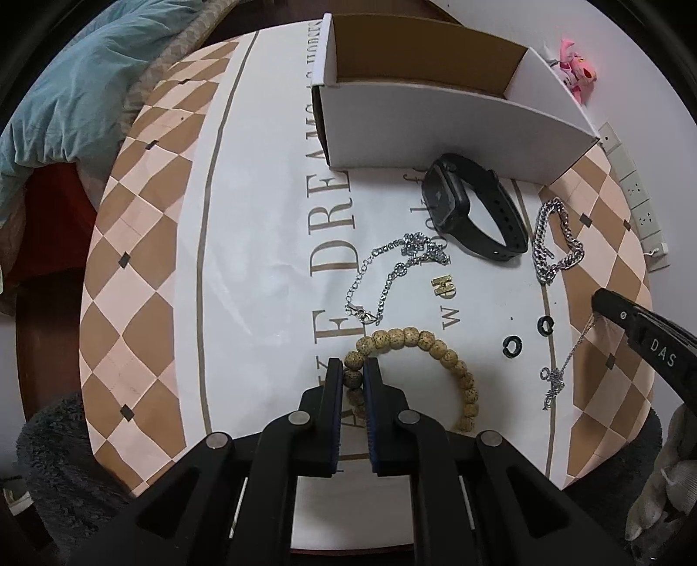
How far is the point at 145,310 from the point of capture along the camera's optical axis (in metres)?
0.15

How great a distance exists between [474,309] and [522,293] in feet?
0.13

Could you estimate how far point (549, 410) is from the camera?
0.13 m

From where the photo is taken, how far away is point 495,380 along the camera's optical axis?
139 mm

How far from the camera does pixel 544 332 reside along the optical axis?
142mm

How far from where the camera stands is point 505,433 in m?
0.13

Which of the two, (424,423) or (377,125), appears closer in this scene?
(424,423)

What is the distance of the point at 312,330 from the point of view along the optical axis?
0.15 meters

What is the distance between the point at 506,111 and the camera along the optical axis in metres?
0.10

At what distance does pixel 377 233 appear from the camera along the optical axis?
0.16 meters

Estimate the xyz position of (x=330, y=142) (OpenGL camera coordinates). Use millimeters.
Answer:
(-12, 91, -139)

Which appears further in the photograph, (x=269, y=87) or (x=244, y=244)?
(x=269, y=87)

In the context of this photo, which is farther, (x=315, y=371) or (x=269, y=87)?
(x=269, y=87)

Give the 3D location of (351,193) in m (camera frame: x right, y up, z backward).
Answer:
(0.001, 0.065, -0.161)

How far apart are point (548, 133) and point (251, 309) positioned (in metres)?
0.21

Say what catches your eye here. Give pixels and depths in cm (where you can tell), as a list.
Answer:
- blue blanket (78, 87)
- white cardboard box (435, 126): 12.6 cm
- heavy silver curb chain (553, 244)
- black smartwatch (470, 209)
- tan wooden bead bracelet (417, 340)
- thin silver necklace (392, 270)

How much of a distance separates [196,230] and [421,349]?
164mm

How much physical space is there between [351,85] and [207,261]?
0.13 m
